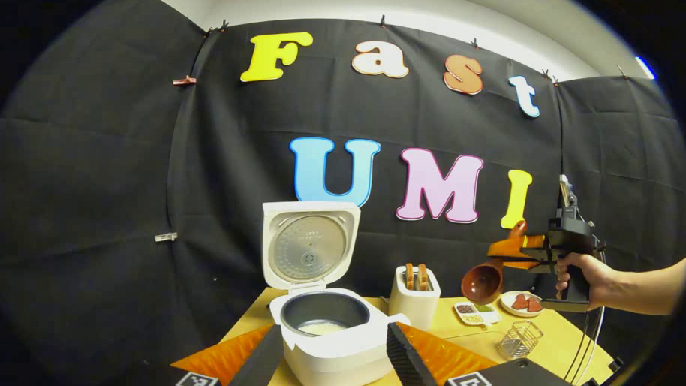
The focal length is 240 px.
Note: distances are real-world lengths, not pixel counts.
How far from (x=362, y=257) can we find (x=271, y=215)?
0.522 m

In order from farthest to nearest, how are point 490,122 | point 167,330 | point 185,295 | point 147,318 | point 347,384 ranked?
1. point 490,122
2. point 185,295
3. point 167,330
4. point 147,318
5. point 347,384

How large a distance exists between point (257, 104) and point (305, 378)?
1009 millimetres

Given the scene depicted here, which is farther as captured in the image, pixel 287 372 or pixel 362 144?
pixel 362 144

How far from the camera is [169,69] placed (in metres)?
0.677

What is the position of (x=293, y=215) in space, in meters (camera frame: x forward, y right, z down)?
(0.515, -0.108, 0.056)

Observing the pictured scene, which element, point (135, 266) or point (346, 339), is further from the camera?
point (135, 266)

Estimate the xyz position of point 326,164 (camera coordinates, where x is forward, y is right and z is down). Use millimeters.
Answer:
(888, -62, -123)

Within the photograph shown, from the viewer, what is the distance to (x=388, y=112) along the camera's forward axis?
89.0 cm

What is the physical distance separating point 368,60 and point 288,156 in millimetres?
580

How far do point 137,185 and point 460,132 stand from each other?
1.264 metres

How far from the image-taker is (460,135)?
89.8 centimetres

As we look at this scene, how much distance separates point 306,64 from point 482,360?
3.545ft

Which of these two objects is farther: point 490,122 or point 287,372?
point 490,122

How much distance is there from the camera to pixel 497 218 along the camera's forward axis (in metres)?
0.914

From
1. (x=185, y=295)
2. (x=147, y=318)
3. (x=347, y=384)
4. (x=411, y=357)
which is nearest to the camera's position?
(x=411, y=357)

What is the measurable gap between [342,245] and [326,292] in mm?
146

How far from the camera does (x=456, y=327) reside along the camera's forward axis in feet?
1.913

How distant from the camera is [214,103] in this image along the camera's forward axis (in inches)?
33.18

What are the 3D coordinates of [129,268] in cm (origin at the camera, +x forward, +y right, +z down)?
(53.8, -73.2, 26.7)

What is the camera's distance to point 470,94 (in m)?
0.894

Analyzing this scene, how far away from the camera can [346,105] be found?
88.3 cm

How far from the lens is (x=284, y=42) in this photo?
0.855 meters
